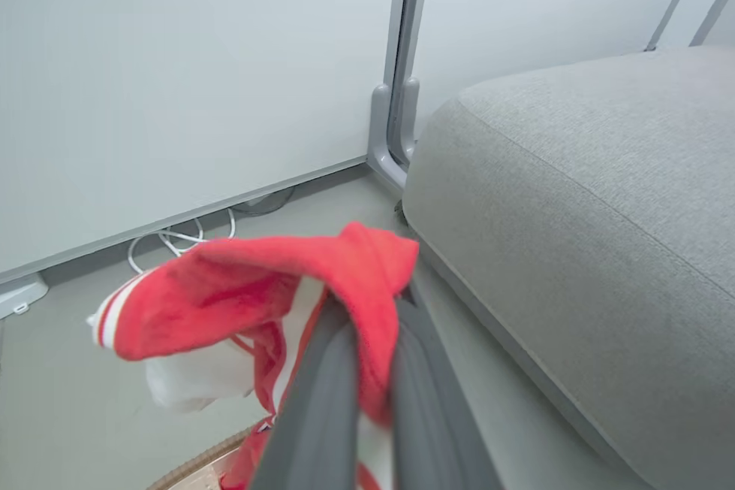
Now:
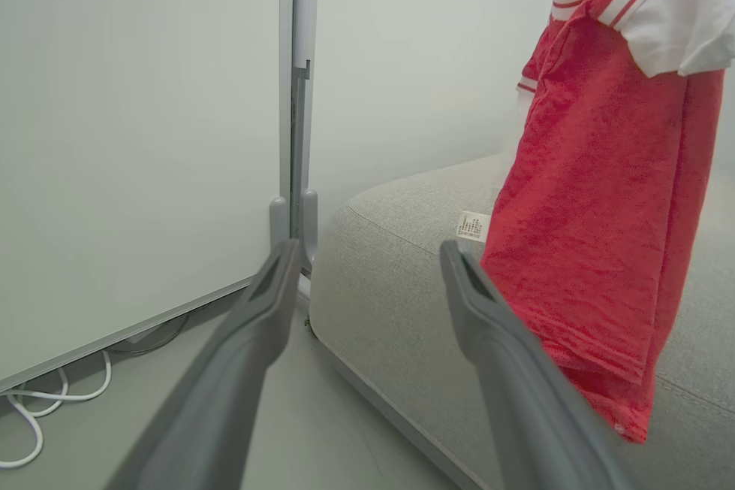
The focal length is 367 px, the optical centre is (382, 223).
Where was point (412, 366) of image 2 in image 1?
[498, 260]
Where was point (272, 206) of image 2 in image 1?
[374, 93]
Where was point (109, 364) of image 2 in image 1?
[233, 219]
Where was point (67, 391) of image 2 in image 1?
[203, 236]
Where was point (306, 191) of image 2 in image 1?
[409, 79]
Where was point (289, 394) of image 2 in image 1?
hidden
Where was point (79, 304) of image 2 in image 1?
[212, 167]
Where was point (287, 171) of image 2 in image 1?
[393, 57]
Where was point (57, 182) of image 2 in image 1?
[195, 55]
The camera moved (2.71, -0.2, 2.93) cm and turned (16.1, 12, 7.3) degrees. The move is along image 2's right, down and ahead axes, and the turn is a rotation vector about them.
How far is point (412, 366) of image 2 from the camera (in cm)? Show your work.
Match in image 1: (498, 260)
Lens distortion: small
With the camera's turn undone = (498, 260) rotated by (-16.1, -12, -7.3) degrees = (432, 355)
Parallax in x = 432 - 412 = 20 px
Pixels from centre = 432 - 382 = 50 px
Depth = (focal length * move right - pixels from centre * move ahead) / parallax = (367 * 2.71 - 50 * 2.93) / 20 = (994.57 - 146.5) / 20 = 848.07 / 20 = 42.4 cm
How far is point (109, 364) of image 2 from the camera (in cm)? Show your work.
Match in image 1: (233, 219)
Lens distortion: too large to triangulate
Depth by eye: about 61.3 cm
